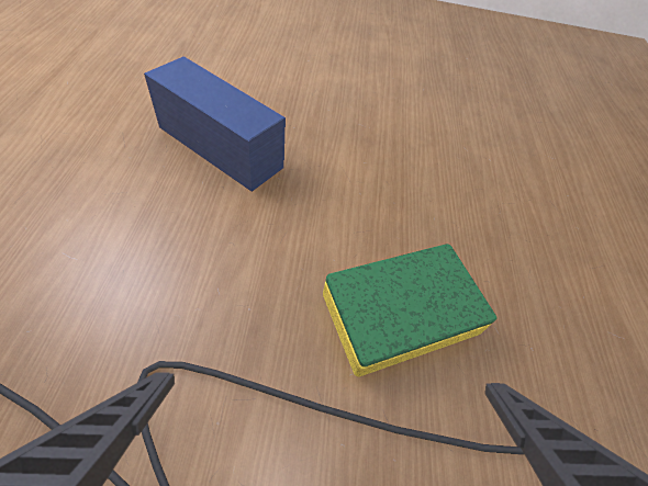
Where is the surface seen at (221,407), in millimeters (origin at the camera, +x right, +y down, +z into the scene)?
(-58, 94, 219)

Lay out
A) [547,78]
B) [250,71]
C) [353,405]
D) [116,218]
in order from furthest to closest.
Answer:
1. [547,78]
2. [250,71]
3. [116,218]
4. [353,405]

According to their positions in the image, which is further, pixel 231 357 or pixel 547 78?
pixel 547 78

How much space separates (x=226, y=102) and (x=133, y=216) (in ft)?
0.365

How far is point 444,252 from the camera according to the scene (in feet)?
0.884

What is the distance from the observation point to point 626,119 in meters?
0.452

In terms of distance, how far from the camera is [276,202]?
1.029ft

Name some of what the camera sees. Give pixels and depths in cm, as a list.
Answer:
- block (218, 122): 28.4 cm
- sponge (404, 307): 24.0 cm

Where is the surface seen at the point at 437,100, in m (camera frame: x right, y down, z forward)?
(0.127, -0.160, 0.428)

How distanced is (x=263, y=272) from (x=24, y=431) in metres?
0.153

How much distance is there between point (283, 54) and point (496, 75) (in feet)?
0.866

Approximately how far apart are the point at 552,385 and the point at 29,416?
0.308m

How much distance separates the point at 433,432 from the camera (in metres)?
0.223

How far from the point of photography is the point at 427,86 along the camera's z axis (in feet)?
1.455

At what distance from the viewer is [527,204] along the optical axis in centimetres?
34.5

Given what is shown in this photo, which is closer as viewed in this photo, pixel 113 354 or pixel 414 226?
pixel 113 354

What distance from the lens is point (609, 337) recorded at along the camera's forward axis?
27.3cm

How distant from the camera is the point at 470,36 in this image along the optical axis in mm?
531
